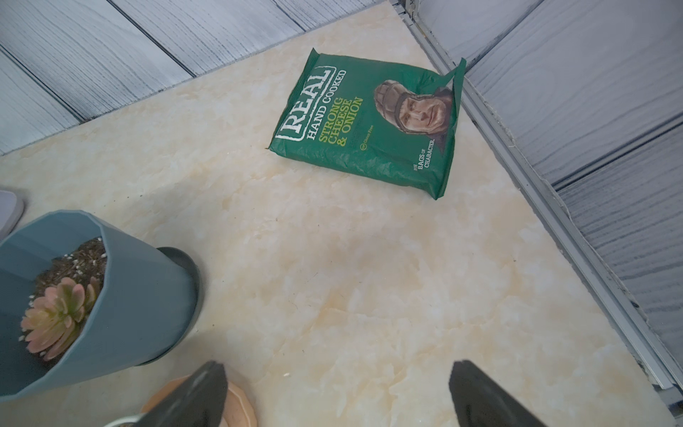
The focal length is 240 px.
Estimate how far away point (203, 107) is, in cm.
41.7
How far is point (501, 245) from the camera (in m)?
0.262
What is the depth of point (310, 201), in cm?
31.7
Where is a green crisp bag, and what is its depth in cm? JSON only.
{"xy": [365, 121], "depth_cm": 31.6}
